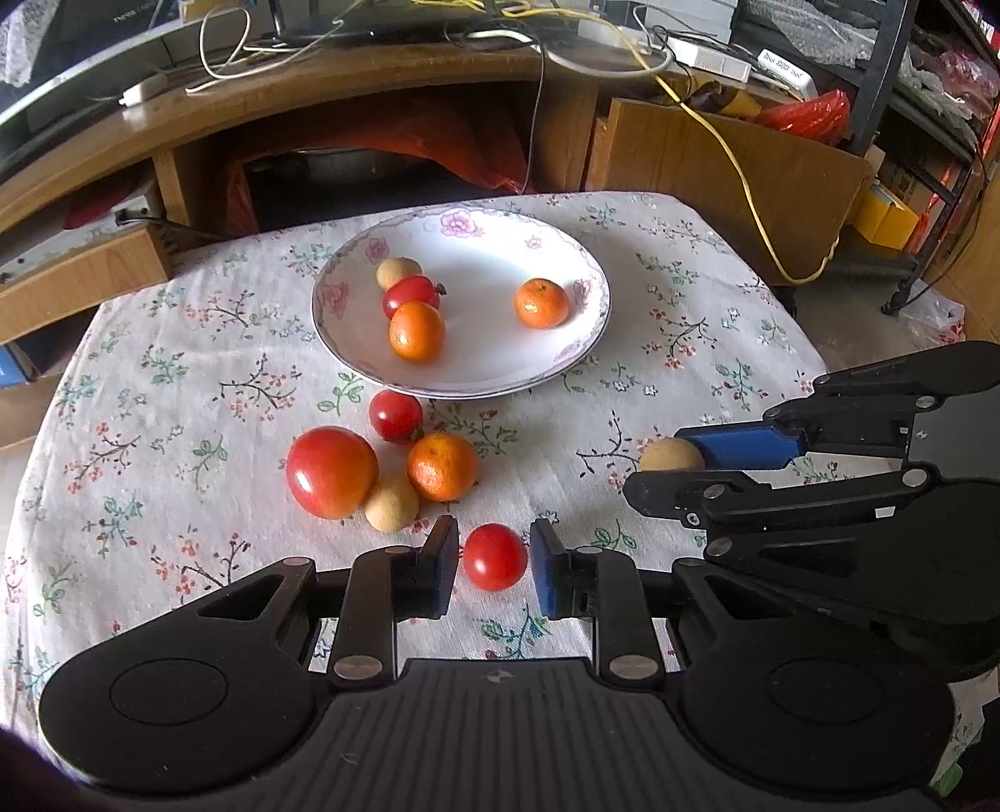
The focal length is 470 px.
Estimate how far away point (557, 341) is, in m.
0.28
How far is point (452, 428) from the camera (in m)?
0.25
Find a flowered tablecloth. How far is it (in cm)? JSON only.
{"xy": [657, 349], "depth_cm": 29.4}
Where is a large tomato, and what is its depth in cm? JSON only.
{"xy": [330, 471], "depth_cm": 19.1}
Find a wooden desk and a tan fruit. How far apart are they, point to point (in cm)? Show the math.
Wooden desk: at (350, 87), depth ≈ 28.4 cm
Tan fruit: at (391, 503), depth ≈ 20.2 cm
Gap in the image plane ≈ 30.6 cm
Depth gap = 28.4 - 20.2 = 8.2 cm
Distance = sqrt(gap in the image plane^2 + depth gap^2) = sqrt(30.6^2 + 8.2^2) = 31.7 cm
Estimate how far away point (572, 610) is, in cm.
10.8
